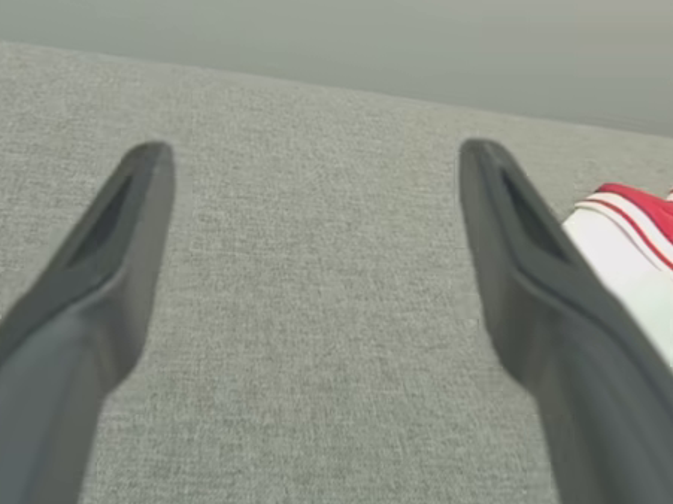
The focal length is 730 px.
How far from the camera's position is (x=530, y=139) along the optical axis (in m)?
0.429

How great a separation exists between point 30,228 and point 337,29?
42.9cm

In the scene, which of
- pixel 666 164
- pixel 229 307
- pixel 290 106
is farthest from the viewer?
pixel 666 164

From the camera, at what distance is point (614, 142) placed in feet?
1.520

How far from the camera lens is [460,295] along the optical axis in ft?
0.963

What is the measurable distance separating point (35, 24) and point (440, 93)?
37.6cm

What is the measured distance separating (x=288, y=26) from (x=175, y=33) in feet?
0.333

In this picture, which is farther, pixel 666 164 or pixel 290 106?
pixel 666 164

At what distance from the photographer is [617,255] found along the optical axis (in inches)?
13.01

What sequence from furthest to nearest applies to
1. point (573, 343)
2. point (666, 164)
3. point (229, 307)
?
point (666, 164) > point (229, 307) > point (573, 343)

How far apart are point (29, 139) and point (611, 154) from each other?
0.329 m

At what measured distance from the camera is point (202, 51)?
0.631 metres

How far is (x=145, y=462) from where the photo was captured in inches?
8.31

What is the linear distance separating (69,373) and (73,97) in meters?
0.289

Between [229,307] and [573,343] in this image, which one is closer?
[573,343]

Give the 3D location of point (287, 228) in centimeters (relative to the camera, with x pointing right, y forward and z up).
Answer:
(-2.0, 29.6, 1.0)

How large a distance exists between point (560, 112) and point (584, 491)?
2.247ft

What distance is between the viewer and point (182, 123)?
1.110 ft

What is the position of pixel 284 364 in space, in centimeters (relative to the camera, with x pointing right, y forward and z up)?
(-1.7, 24.7, -3.6)

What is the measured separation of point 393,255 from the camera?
301mm

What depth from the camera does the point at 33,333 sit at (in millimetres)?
74

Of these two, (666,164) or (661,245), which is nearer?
(661,245)

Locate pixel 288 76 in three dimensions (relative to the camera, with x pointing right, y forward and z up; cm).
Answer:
(-4.3, 65.8, 16.3)
